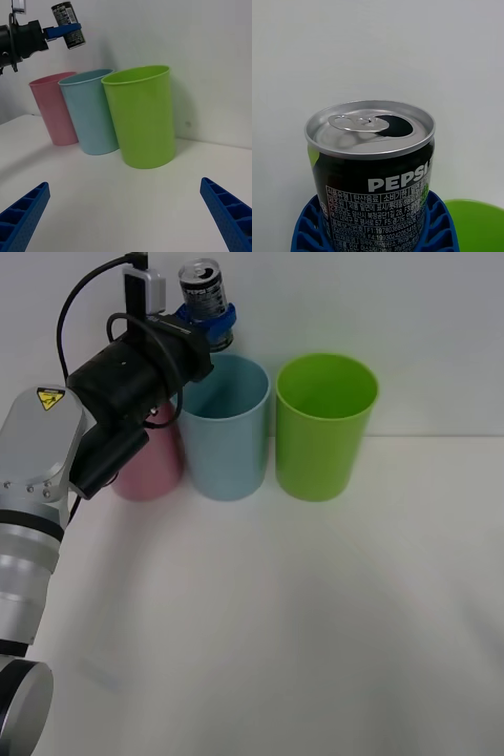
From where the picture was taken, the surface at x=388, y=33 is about 231 millimetres away.
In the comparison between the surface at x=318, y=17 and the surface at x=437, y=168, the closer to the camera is the surface at x=318, y=17.
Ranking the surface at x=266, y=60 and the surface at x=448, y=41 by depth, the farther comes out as the surface at x=448, y=41.
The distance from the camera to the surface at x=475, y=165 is 367 millimetres.
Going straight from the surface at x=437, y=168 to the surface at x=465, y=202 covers 79 millimetres.
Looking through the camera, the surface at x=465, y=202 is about 327 millimetres away.
